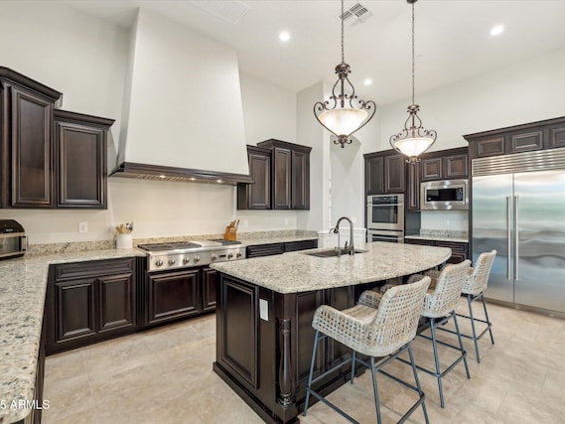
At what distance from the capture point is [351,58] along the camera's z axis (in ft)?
13.9

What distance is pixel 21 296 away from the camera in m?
1.60

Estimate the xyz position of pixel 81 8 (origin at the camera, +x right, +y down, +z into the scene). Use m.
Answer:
(-2.23, -2.27, 3.35)

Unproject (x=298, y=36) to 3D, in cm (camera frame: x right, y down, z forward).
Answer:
(21, -228, 376)

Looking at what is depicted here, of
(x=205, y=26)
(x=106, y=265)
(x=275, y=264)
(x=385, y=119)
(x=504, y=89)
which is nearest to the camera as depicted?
(x=275, y=264)

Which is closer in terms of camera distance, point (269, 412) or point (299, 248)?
point (269, 412)

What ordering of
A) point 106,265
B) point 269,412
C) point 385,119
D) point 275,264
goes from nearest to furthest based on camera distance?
point 269,412
point 275,264
point 106,265
point 385,119

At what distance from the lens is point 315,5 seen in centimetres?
319

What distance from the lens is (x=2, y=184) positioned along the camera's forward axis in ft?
8.48

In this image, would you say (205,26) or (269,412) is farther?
(205,26)

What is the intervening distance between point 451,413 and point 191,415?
172 cm

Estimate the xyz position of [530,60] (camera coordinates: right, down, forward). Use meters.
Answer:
(3.67, -2.24, 4.11)

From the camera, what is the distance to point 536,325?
127 inches

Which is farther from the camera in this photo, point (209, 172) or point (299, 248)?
point (299, 248)

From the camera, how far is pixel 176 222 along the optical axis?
4017 millimetres

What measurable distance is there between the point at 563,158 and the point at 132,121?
16.5ft

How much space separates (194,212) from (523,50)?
5162 millimetres

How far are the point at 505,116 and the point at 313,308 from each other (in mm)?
4573

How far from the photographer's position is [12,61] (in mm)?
3052

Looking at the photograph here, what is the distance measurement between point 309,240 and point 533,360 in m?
3.01

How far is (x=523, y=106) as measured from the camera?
419cm

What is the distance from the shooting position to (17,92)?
103 inches

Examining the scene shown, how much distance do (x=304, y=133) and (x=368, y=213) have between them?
1.99m
